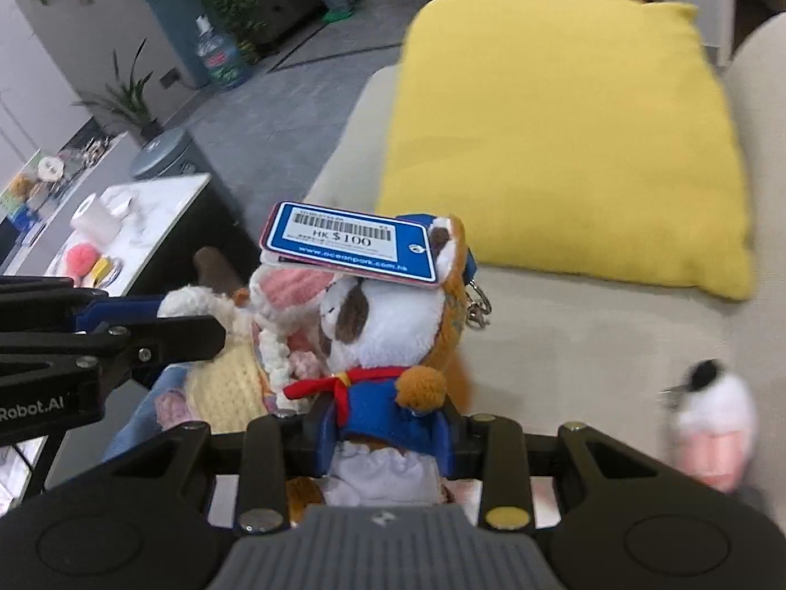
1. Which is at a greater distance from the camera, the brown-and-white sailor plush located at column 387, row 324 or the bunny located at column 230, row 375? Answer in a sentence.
Looking at the brown-and-white sailor plush located at column 387, row 324 and the bunny located at column 230, row 375, the one further back is the bunny.
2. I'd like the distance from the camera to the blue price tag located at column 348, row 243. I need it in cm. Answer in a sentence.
The estimated depth of the blue price tag located at column 348, row 243 from the camera is 12.7 cm.
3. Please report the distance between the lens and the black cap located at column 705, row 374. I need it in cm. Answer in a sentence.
In this image, the depth of the black cap located at column 705, row 374 is roughly 24.3 cm.
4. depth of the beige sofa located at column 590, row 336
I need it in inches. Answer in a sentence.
From the viewpoint of this photo, the beige sofa located at column 590, row 336 is 13.9 in away.
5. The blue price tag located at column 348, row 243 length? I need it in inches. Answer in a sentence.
Judging from the image, the blue price tag located at column 348, row 243 is about 2.0 in long.
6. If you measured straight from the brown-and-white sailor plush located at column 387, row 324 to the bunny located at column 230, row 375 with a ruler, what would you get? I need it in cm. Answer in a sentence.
The estimated distance from the bunny located at column 230, row 375 to the brown-and-white sailor plush located at column 387, row 324 is 7.5 cm.
